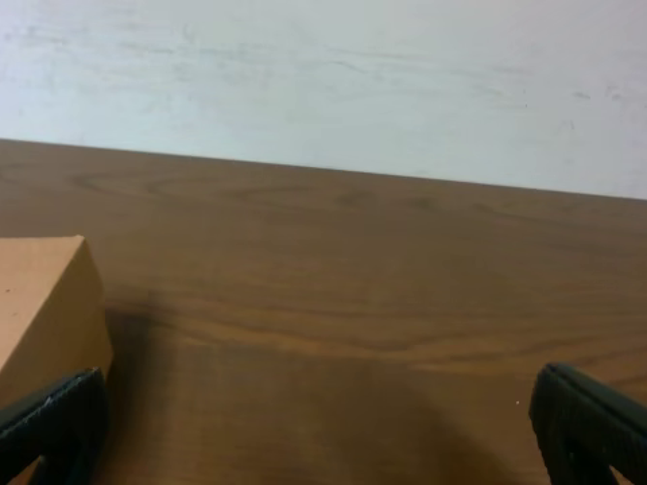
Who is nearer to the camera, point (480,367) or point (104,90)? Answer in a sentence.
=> The nearer to the camera, of point (480,367) and point (104,90), is point (480,367).
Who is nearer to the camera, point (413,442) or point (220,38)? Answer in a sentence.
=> The nearer to the camera, of point (413,442) and point (220,38), is point (413,442).
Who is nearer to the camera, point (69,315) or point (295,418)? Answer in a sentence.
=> The nearer to the camera, of point (69,315) and point (295,418), is point (69,315).
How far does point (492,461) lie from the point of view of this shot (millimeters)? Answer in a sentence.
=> Seen from the camera, point (492,461) lies at a depth of 260 mm.
